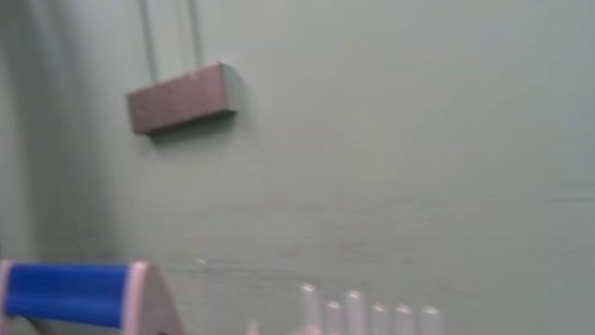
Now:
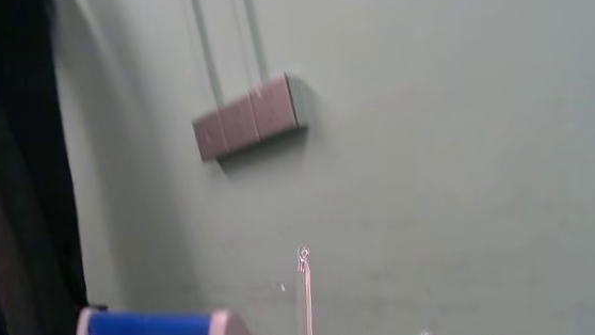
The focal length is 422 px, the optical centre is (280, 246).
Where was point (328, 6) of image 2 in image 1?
[263, 6]
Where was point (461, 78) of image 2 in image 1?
[367, 87]
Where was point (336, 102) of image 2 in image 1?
[262, 94]
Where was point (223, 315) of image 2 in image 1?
[141, 264]
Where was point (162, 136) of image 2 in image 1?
[94, 104]
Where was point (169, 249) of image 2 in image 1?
[91, 217]
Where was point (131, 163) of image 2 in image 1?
[58, 128]
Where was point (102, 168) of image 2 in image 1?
[26, 129]
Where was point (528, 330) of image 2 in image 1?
[403, 304]
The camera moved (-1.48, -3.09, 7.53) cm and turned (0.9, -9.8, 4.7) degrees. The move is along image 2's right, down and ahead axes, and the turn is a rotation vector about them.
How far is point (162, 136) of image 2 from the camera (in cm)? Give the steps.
Same point in image 1: (94, 104)
Lens distortion: small
Without the rotation = (94, 104) rotated by (-0.9, 9.8, -4.7) degrees = (166, 131)
Shift in y = 131 - 136 = -5 px, too small to triangulate
Depth ≈ 100.1 cm
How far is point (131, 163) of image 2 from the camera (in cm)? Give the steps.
Same point in image 1: (58, 128)
Lens distortion: small
Without the rotation = (58, 128) rotated by (-0.9, 9.8, -4.7) degrees = (136, 158)
Shift in x = 136 - 131 = 5 px, too small to triangulate
Depth ≈ 111.1 cm
